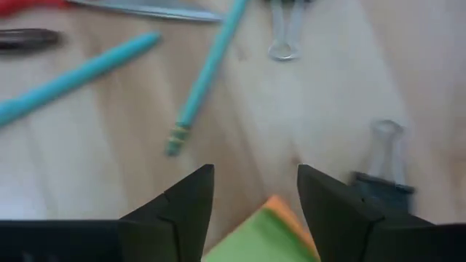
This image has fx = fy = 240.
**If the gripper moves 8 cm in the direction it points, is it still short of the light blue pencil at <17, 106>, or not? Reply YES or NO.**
NO

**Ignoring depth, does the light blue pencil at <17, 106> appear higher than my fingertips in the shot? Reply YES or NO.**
YES

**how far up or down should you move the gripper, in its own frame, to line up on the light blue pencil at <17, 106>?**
2.1 cm up

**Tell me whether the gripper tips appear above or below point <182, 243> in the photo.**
above

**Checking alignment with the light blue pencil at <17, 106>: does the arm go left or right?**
left

